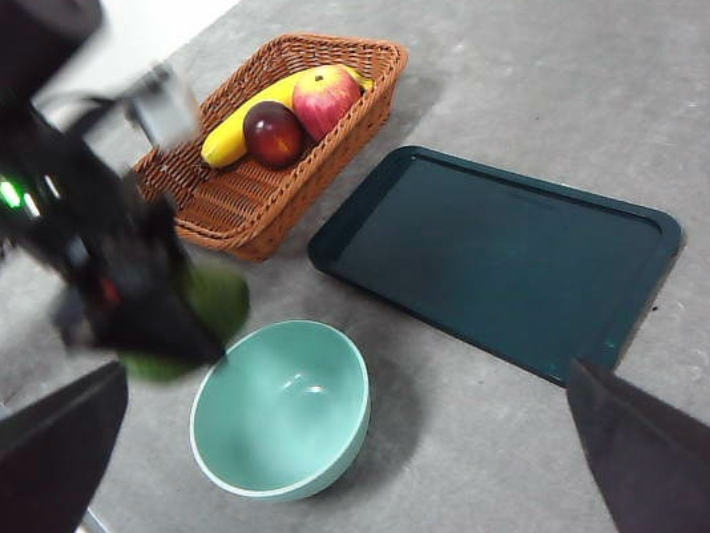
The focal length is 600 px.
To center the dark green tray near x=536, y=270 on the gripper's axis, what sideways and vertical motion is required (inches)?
The gripper should go 5.7 in right and 4.7 in down.
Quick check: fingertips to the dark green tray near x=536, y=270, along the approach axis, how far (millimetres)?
315 mm ahead.
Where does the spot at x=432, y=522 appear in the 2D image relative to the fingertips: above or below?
In the 2D image, the spot at x=432, y=522 is below the fingertips.
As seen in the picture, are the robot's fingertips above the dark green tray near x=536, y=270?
No.
